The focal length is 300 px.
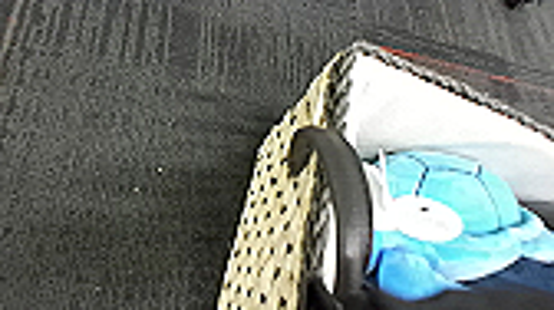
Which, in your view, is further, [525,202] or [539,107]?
[539,107]

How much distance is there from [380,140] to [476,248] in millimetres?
110

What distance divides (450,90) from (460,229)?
102 mm

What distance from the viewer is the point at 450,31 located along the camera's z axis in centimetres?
55.1

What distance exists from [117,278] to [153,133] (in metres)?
0.140

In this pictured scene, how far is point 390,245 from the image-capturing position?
8.40 inches

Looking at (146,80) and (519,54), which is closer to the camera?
(146,80)

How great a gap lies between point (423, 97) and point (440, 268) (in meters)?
0.126

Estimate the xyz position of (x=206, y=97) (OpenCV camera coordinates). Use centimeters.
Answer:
(-7.7, -7.6, 33.8)

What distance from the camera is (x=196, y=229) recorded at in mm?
290

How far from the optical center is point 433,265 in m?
0.211

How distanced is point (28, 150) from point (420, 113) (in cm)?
33.8

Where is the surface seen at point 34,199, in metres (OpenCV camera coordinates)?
(-0.205, 0.031, 0.252)

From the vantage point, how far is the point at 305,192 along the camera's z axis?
168mm

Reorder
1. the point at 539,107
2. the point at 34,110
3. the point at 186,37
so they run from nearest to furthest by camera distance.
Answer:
1. the point at 34,110
2. the point at 186,37
3. the point at 539,107

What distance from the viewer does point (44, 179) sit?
25.9 cm

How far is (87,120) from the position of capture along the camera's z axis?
286 mm

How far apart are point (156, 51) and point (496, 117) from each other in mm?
335

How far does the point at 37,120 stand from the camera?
0.272m

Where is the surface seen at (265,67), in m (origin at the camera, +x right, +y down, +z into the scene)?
(-0.010, -0.123, 0.380)

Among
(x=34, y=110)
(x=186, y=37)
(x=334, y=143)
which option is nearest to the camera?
(x=334, y=143)

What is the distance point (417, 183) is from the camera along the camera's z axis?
0.230 m

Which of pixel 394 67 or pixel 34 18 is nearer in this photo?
pixel 394 67
